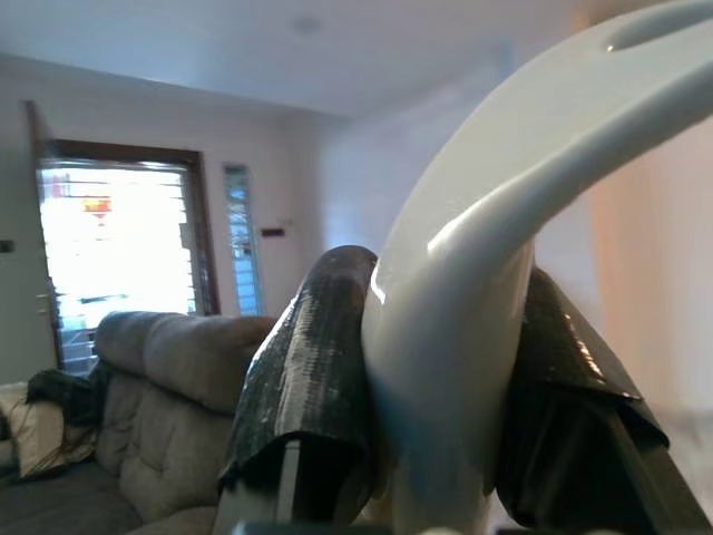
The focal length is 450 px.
How far back from the lens is pixel 448,389? Answer in millimeters.
57 mm
Distance from camera to pixel 428,515: does it exceed 30 mm? Write 1 for yes and 0 for no.
1
Work out how far pixel 423,465 is from the camera's viewpoint. Answer in millimeters.
63 mm
Looking at this photo, what's the depth of pixel 499,469? Answer in millimeters.
66 mm
Tell me how far into the scene pixel 513,375 sits, measured from the camera. Answer in millimeters.
62 mm
From where this photo was taken, how far away is pixel 497,407? Answer in millimeters.
61 mm
Distance from pixel 428,515 to pixel 448,389? Answer in millimeters.
25 mm
Can you measure pixel 423,465 to pixel 497,407? Answer in millimeters.
13 mm
